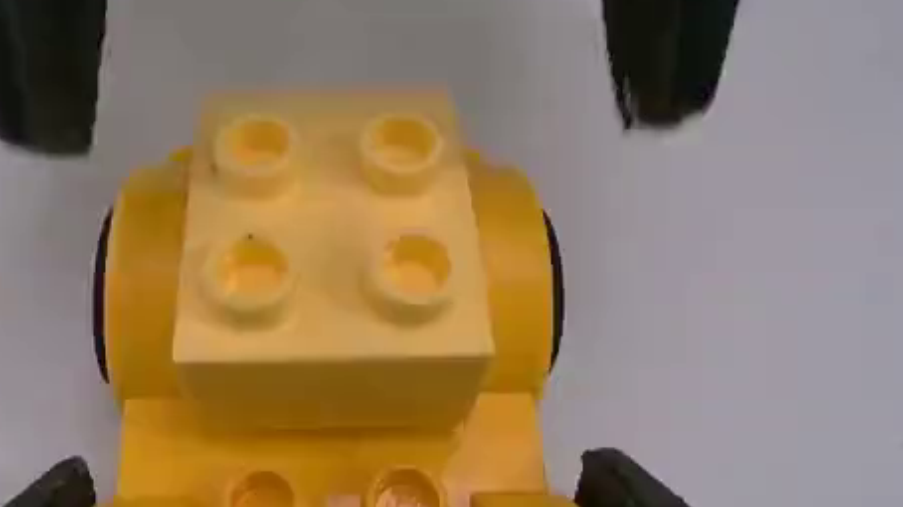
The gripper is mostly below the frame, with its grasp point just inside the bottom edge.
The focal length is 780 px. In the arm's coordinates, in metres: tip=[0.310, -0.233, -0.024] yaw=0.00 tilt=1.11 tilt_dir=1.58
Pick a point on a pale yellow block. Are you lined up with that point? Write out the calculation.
Pale yellow block: at (331, 309)
Going straight down, the gripper lands at: (341, 497)
Error right in the picture ≈ 0.000 m
Error up in the picture ≈ 0.011 m
Picture right, in the arm's axes = (cos(yaw), sin(yaw)) = (cos(0.00), sin(0.00)) = (1.000, 0.000)
Picture up, in the arm's axes = (-sin(yaw), cos(yaw)) = (0.000, 1.000)
Move = error right * picture right + error up * picture up = 0.000 * (1.000, 0.000) + 0.011 * (0.000, 1.000) = (0.000, 0.011) m
Target = tip + move = (0.310, -0.233) + (0.000, 0.011) = (0.310, -0.222) m
Length of the move = sqrt(0.000^2 + 0.011^2) = 0.011 m
Lined up (within 0.02 m)? 0.011 < 0.02, so yes
